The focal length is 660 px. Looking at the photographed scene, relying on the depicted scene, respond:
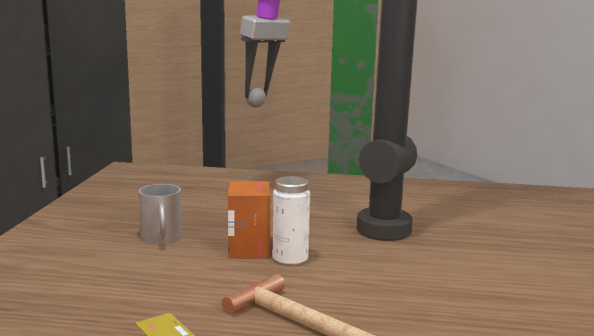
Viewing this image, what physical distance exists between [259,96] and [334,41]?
76.4cm

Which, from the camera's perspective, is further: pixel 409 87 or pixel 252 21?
pixel 252 21

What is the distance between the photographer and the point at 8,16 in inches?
83.17

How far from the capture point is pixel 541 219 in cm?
138.9

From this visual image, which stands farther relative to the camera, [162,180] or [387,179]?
[162,180]

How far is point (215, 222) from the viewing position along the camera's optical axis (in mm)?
1325

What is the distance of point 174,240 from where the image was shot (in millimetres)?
1215

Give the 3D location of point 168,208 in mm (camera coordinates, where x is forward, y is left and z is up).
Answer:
(1190, 233, -74)

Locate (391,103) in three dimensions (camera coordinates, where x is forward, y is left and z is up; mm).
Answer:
(1199, -170, 117)

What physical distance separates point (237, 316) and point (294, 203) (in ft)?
0.747

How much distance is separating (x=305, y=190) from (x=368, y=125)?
1.060 metres

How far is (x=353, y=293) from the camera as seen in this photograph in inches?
40.64

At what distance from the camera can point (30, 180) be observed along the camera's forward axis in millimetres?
2263

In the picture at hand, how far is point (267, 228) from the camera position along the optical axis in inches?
44.83

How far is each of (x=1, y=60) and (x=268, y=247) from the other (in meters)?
1.451

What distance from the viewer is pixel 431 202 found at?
1480 millimetres
